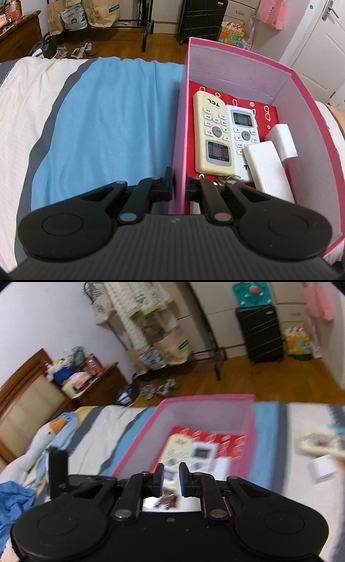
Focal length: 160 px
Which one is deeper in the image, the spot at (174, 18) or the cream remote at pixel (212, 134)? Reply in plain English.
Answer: For the cream remote at pixel (212, 134) versus the spot at (174, 18), the deeper object is the spot at (174, 18).
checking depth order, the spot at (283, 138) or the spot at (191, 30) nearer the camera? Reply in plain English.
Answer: Of the spot at (283, 138) and the spot at (191, 30), the lower depth value goes to the spot at (283, 138).
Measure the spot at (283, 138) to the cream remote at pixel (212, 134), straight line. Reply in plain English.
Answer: distance from the spot at (283, 138) to the cream remote at pixel (212, 134) is roughly 11.3 centimetres
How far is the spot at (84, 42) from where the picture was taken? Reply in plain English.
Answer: The range from the camera to the spot at (84, 42) is 111.9 centimetres.
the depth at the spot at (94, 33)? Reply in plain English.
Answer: Looking through the camera, the spot at (94, 33) is about 122.3 centimetres away.
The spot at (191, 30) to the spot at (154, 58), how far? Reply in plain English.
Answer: distance from the spot at (191, 30) to the spot at (154, 58) is roughly 45.4 centimetres
